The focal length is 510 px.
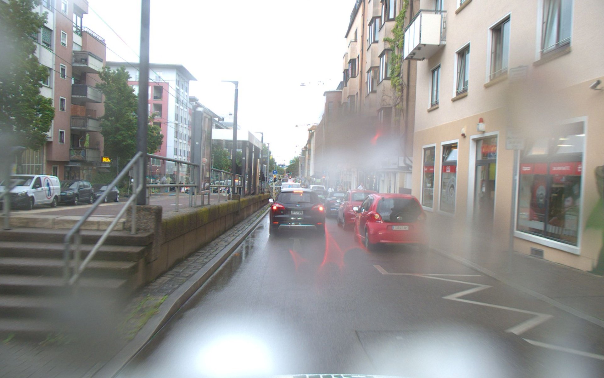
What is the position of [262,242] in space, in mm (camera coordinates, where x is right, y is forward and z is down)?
(-1250, 14246, 1515)

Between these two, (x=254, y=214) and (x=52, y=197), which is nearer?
(x=254, y=214)

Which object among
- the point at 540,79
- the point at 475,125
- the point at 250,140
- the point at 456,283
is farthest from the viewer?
the point at 250,140

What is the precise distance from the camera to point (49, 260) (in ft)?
20.0

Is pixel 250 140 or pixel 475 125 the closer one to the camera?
pixel 475 125

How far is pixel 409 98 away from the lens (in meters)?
27.0

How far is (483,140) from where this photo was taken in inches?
629

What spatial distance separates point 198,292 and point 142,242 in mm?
1377

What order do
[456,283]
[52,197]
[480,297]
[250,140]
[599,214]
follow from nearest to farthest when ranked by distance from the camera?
1. [480,297]
2. [456,283]
3. [599,214]
4. [250,140]
5. [52,197]

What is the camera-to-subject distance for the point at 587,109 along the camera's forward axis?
1002 centimetres

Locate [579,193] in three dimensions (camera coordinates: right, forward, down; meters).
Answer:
(5.71, 10.66, 0.15)

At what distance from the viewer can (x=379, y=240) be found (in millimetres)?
12775

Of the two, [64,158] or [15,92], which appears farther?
[64,158]

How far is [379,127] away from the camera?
3165 cm

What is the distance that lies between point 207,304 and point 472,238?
11.2 meters

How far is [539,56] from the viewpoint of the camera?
39.8ft

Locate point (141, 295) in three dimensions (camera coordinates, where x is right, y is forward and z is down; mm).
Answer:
(-2095, 6417, 1323)

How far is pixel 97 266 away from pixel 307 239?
9.89 metres

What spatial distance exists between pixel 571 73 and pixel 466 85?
693cm

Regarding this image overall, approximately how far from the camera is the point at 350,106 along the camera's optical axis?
157 ft

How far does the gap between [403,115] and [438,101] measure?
6.44 m

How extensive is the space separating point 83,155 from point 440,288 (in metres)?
45.6

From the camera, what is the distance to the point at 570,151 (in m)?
10.7
